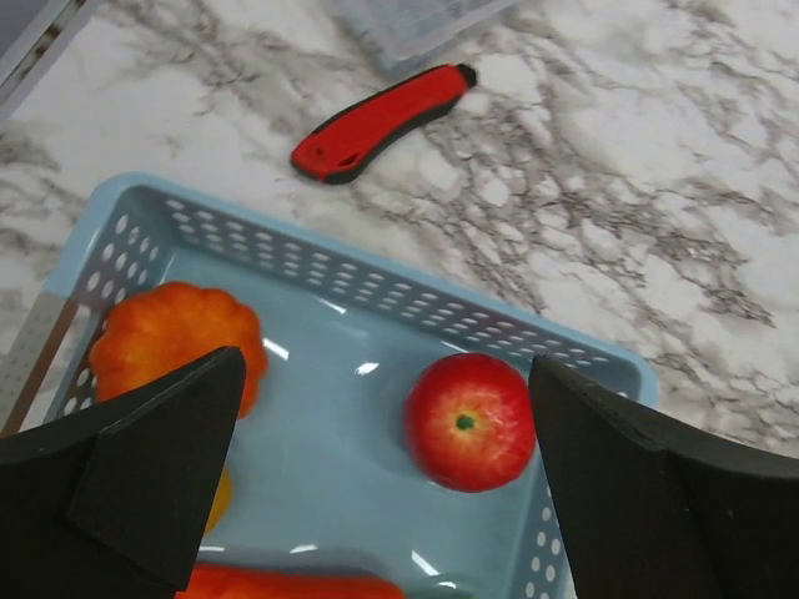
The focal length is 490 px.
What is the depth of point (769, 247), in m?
0.407
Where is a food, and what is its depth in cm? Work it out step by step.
Pixel: (470, 431)
Edge pixels: (459, 354), (478, 491)
Apparent size = √((478 − 459)² + (491 − 354)²) = 138 px
Physical size ≈ 7.1 cm
Depth = focal length × physical size ÷ apparent size = 490 × 7.1 ÷ 138 = 25.2 cm
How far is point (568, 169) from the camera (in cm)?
37.6
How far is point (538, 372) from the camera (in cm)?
13.7
